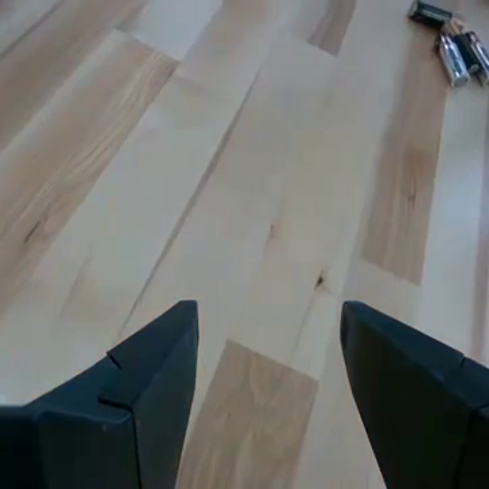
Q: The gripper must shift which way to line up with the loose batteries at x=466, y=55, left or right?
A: right
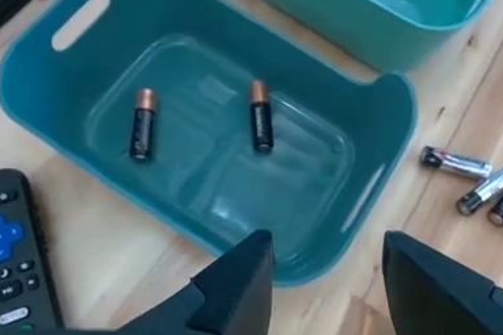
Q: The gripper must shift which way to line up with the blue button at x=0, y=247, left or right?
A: left
